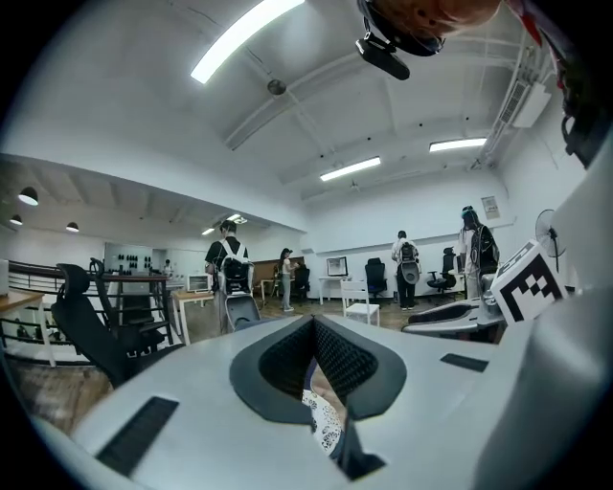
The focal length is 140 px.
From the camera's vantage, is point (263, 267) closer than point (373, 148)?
No

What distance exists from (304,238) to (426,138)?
3.77m

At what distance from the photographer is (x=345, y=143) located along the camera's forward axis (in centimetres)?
242.7

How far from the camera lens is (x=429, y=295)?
2.68m

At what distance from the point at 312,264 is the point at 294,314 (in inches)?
66.49

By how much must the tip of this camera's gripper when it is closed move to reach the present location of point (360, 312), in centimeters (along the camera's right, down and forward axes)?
(63.5, 79.0, 152.4)

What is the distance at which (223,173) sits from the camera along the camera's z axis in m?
2.09

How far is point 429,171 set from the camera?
2557 millimetres

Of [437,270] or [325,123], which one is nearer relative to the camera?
[325,123]

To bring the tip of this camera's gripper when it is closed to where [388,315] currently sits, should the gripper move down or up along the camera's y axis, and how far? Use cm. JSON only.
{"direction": "down", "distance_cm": 122.0}

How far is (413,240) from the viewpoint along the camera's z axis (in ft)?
9.68

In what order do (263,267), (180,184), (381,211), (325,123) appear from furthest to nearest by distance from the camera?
(263,267), (381,211), (325,123), (180,184)

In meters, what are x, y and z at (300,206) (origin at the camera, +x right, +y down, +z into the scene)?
(-0.236, -1.096, 4.034)

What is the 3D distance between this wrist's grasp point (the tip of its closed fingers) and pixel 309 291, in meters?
4.31

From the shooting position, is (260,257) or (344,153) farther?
(260,257)

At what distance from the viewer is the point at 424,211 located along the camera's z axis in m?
2.82

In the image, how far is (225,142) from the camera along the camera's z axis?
2020 mm

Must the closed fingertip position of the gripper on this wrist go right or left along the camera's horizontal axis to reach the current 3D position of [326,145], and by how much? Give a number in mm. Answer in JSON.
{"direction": "right", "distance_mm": 331}

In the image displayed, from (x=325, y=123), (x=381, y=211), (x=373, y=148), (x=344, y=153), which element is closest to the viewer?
(x=325, y=123)

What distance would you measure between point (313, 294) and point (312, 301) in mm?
285

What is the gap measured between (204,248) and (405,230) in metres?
6.82

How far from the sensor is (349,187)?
3524 mm

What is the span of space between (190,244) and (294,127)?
5.54m

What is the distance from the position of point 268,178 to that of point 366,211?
8.272 ft

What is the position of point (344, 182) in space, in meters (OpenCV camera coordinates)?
(0.919, -1.605, 3.489)

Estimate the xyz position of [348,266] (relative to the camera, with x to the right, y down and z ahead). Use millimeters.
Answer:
(1061, 592, 3769)

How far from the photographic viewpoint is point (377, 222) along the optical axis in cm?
337.1
